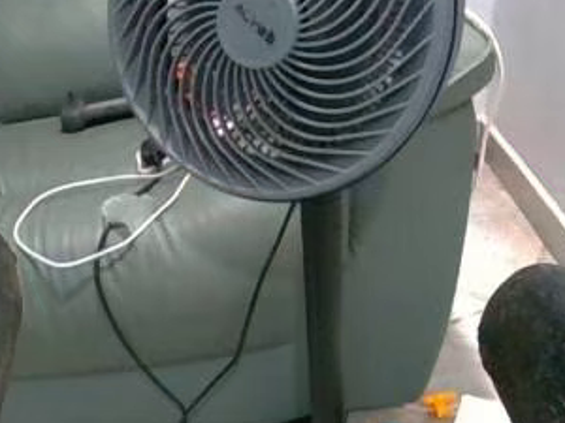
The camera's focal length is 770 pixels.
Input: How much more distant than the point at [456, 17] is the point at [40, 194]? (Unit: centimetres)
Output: The distance from the camera to the point at [40, 194] exceeds that to the point at [456, 17] by 44.2cm.
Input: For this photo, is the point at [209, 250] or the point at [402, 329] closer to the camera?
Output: Measured from the camera, the closer of the point at [209, 250] and the point at [402, 329] is the point at [209, 250].
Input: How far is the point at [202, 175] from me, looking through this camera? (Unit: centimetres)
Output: The point at [202, 175] lies at roughly 59.6cm from the camera.
